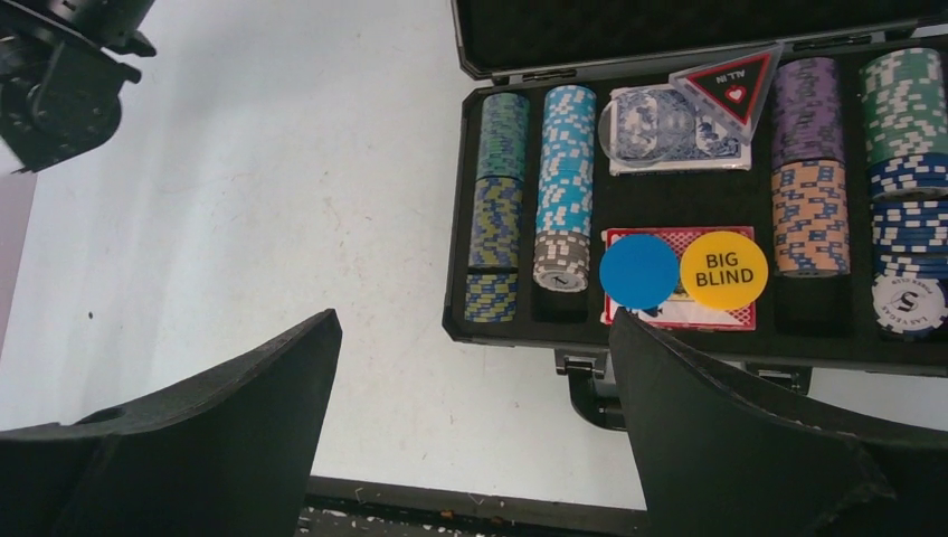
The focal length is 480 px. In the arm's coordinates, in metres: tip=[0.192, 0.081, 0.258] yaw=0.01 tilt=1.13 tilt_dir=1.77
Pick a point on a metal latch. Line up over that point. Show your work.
Metal latch: pixel (574, 360)
Spot straight below the gripper: (576, 347)
Offset right in the picture ≈ -0.003 m
Offset up in the picture ≈ -0.008 m
Picture right, in the arm's axes = (cos(yaw), sin(yaw)) = (cos(0.01), sin(0.01)) = (1.000, 0.010)
Picture up, in the arm's axes = (-sin(yaw), cos(yaw)) = (-0.010, 1.000)
Move = offset right · picture right + offset up · picture up = -0.003 · (1.000, 0.010) + (-0.008) · (-0.010, 1.000) = (-0.003, -0.008) m
Goal = tip + move = (0.192, 0.081) + (-0.003, -0.008) = (0.189, 0.073) m
Length of the move = √((-0.003)² + (-0.008)²) = 0.009 m
Lined up before the move (within 0.02 m)? 0.009 < 0.02, so yes
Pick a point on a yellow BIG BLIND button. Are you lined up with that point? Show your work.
Yellow BIG BLIND button: pixel (722, 260)
Spot straight below the gripper: (576, 347)
Offset right in the picture ≈ 0.096 m
Offset up in the picture ≈ 0.053 m
Picture right, in the arm's axes = (cos(yaw), sin(yaw)) = (cos(0.01), sin(0.01)) = (1.000, 0.010)
Picture up, in the arm's axes = (-sin(yaw), cos(yaw)) = (-0.010, 1.000)
Move = offset right · picture right + offset up · picture up = 0.096 · (1.000, 0.010) + 0.053 · (-0.010, 1.000) = (0.095, 0.054) m
Goal = tip + move = (0.192, 0.081) + (0.095, 0.054) = (0.287, 0.135) m
Length of the move = √(0.095² + 0.054²) = 0.109 m
Lined up (within 0.02 m)? 0.109 ≥ 0.02, so no
